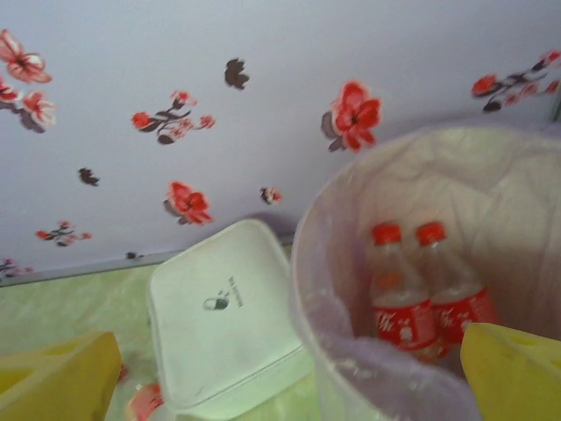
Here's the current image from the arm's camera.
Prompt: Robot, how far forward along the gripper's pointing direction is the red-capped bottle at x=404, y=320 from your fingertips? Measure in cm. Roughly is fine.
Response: Something like 20 centimetres.

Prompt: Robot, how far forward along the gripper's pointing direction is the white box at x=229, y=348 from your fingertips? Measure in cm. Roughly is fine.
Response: Something like 27 centimetres.

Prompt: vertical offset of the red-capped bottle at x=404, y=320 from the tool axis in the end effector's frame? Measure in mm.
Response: It's 179 millimetres down in the gripper's frame.

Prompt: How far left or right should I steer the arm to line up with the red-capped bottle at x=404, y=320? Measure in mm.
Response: Should be 125 millimetres to the right.

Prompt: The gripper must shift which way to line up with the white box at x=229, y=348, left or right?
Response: left

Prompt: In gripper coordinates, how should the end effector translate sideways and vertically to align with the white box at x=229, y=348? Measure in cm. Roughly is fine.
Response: Move the gripper 7 centimetres to the left and 29 centimetres down.

